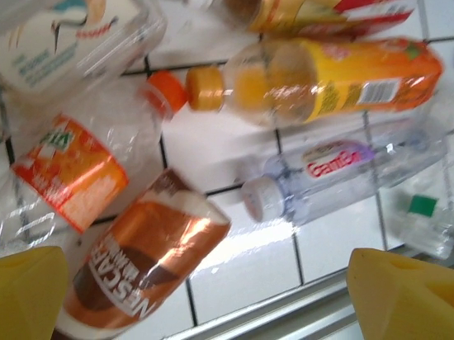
To reach the horizontal middle of the picture, the orange juice bottle at (328, 84) must slide left.
Toward the orange juice bottle at (328, 84), the copper-coloured bottle at (146, 262) needs a camera-frame move of 0.116 meters right, 0.105 meters up and 0.042 meters forward.
Carrying the crushed orange-labelled bottle at (63, 180) to the orange juice bottle at (328, 84) means a horizontal move to the right in the frame.
